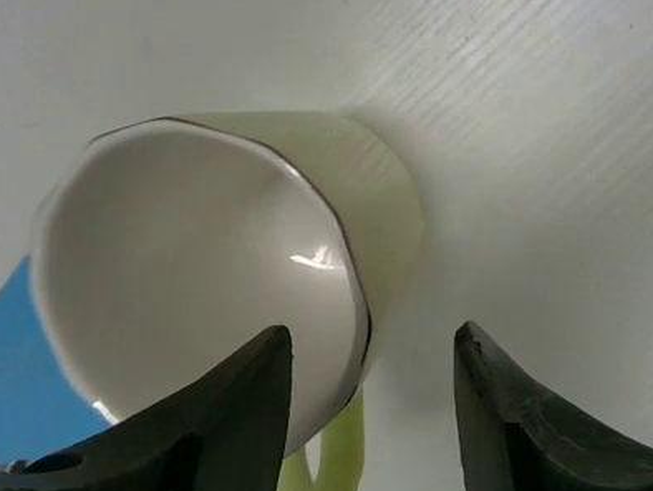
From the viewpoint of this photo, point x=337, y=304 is 24.5 cm away.
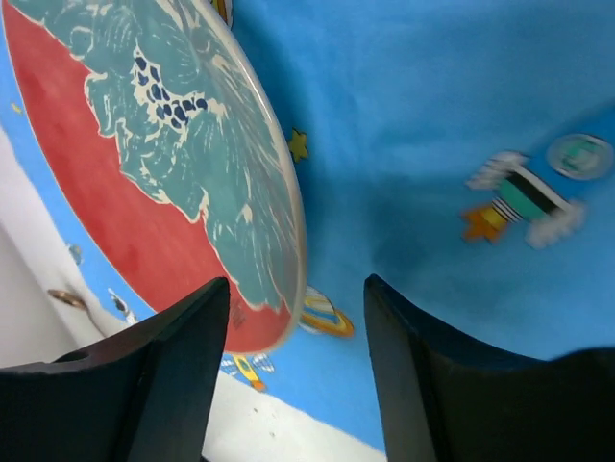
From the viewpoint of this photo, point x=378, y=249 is 14.7 cm away.
